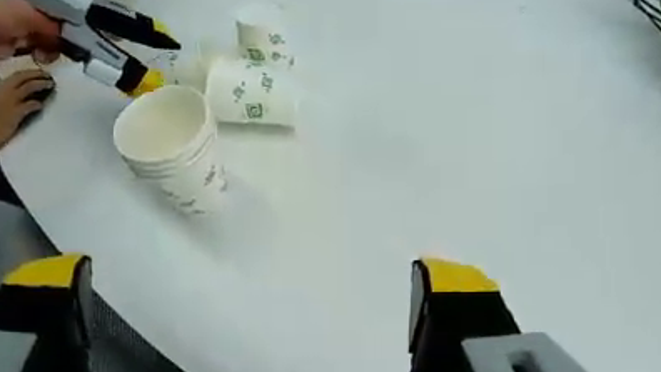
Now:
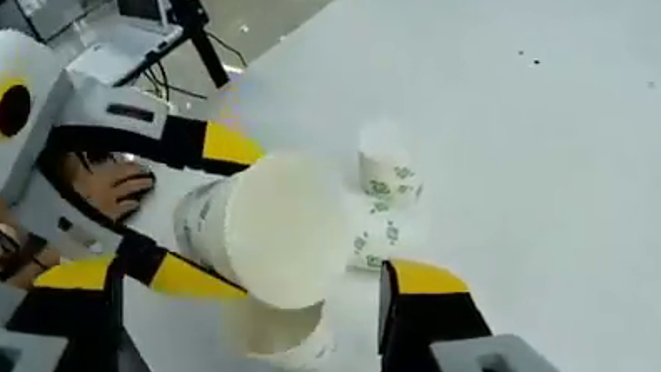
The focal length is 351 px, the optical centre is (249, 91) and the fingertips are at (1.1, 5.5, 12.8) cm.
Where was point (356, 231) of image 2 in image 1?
[235, 81]
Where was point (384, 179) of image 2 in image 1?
[259, 45]
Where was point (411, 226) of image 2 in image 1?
[284, 80]
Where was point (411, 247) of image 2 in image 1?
[285, 95]
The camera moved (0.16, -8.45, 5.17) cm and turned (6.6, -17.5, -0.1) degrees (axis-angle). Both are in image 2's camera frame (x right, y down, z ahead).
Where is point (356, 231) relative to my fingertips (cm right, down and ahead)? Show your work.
In image 1: (235, 81)
Lens distortion: too large to triangulate
Estimated depth: about 26.0 cm
Right of the camera: about 8.7 cm
Down from the camera: about 11.4 cm
Offset = (right, down, depth) - fingertips = (8.7, 11.4, 26.0) - (1.1, 5.5, 12.8) = (7.6, 5.9, 13.2) cm
Between the fingers? no
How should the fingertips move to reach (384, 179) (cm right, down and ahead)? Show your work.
In image 1: (259, 45)
Lens distortion: too large to triangulate
Estimated depth: about 29.0 cm
Right of the camera: about 12.1 cm
Down from the camera: about 7.9 cm
Offset = (right, down, depth) - fingertips = (12.1, 7.9, 29.0) - (1.1, 5.5, 12.8) = (11.0, 2.4, 16.2) cm
Between the fingers? no
